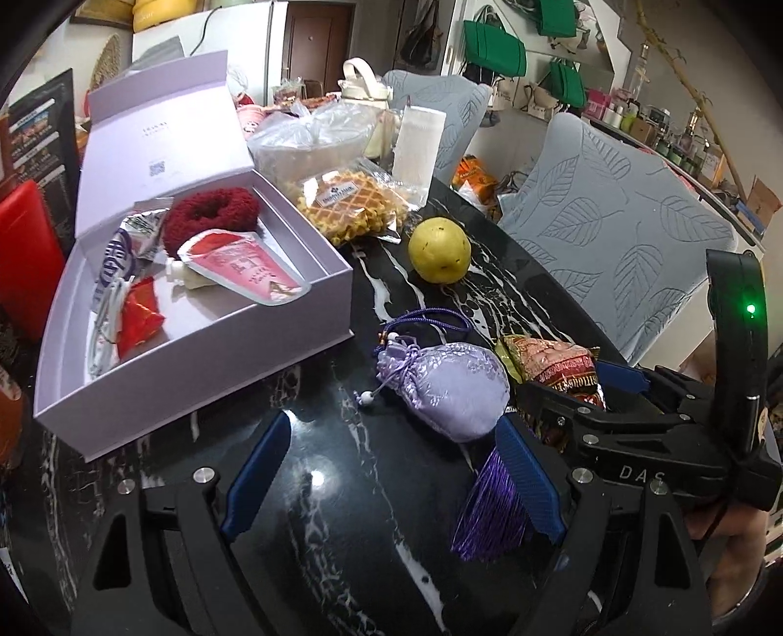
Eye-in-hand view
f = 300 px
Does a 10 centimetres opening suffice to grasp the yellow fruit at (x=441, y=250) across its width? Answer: yes
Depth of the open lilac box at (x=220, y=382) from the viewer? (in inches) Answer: 6.2 inches
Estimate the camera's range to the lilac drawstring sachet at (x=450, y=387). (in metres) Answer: 0.152 metres
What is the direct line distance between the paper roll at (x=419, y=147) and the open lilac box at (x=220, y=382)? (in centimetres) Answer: 31.7 centimetres
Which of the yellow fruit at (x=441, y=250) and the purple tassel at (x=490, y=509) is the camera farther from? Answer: the yellow fruit
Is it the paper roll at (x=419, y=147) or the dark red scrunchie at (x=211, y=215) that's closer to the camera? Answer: the dark red scrunchie
